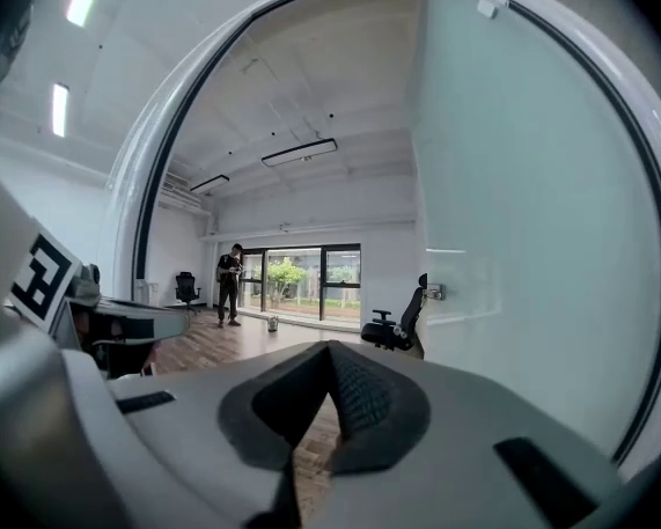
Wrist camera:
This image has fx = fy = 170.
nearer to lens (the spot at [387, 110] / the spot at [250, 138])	spot at [387, 110]
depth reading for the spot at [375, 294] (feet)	11
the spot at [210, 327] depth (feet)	10
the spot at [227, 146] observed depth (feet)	9
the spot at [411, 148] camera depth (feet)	9
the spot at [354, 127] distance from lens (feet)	7
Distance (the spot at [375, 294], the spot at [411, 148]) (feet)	9
